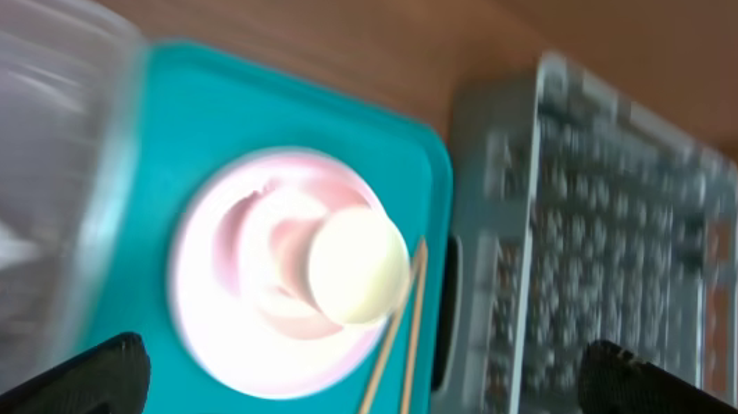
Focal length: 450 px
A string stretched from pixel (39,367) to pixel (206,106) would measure 19.8 centimeters.
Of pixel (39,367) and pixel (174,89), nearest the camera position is pixel (39,367).
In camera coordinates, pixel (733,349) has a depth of 62.0 centimeters.
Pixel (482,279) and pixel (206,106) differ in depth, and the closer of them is pixel (206,106).
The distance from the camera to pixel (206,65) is 33.0 centimeters.
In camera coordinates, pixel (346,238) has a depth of 28.9 centimeters.
